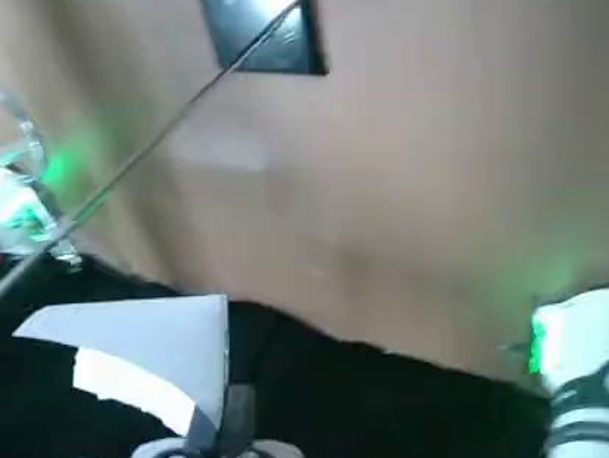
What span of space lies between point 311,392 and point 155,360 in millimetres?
812

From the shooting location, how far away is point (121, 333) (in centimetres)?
14.7

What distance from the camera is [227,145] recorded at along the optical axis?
0.749m

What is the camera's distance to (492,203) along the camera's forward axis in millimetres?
637

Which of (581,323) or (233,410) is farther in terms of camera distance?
(581,323)

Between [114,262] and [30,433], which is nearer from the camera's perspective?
[30,433]

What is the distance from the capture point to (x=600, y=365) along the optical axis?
1.963 ft

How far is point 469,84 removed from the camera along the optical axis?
55.0 cm

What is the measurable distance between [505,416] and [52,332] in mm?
793

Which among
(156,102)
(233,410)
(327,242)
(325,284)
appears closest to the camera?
(233,410)

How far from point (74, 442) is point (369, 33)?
0.777 meters

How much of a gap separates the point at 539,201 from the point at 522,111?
0.110 meters

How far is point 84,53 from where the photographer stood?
2.441 ft

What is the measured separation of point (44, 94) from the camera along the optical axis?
847mm

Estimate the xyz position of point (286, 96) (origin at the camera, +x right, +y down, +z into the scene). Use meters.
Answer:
(-0.022, -0.153, 0.653)

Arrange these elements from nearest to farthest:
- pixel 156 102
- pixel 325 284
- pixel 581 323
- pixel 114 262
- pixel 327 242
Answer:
pixel 581 323
pixel 156 102
pixel 327 242
pixel 325 284
pixel 114 262

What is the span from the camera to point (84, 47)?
29.02 inches

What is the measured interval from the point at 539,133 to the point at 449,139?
0.086 metres

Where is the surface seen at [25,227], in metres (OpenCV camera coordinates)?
(-0.535, -0.003, 1.053)

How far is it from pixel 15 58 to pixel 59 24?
0.470 feet

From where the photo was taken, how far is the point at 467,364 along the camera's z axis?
2.826 feet

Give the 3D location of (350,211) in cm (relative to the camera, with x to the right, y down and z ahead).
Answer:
(5.8, -2.3, 73.9)

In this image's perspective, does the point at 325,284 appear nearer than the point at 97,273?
Yes
